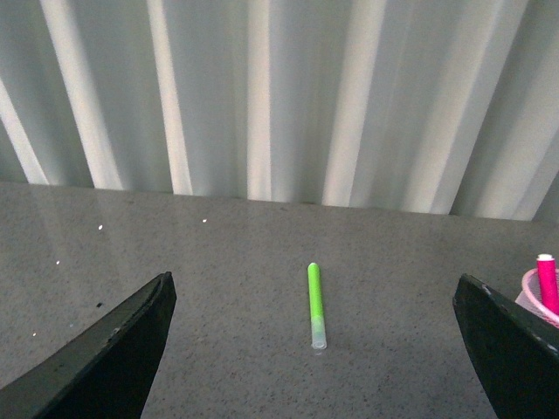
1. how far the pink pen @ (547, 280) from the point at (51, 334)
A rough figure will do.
555 mm
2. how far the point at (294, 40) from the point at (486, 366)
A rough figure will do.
537 mm
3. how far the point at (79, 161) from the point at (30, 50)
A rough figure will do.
207 mm
